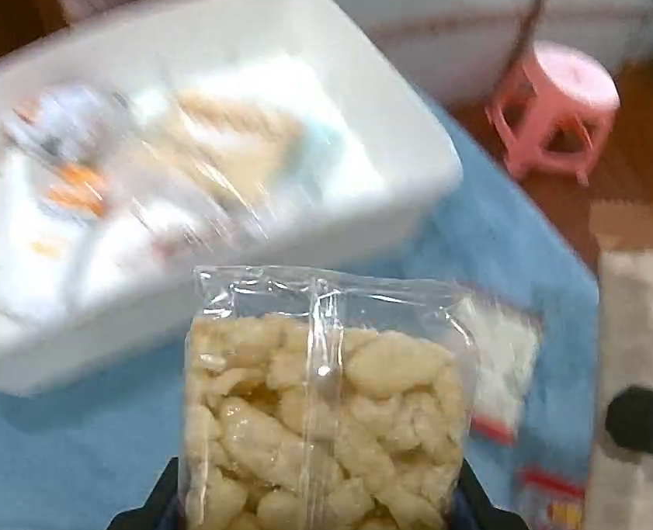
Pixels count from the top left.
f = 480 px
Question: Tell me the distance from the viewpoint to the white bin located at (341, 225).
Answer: 23.7 centimeters.

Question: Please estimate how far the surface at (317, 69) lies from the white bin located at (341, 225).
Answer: Close to 19.7 centimeters.

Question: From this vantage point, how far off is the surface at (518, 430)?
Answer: 25.8 centimeters.

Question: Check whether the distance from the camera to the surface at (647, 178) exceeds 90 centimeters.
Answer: Yes.

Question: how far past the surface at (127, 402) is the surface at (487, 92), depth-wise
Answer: Around 107.5 centimeters deeper.

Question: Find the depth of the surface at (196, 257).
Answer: Approximately 21.0 centimeters.

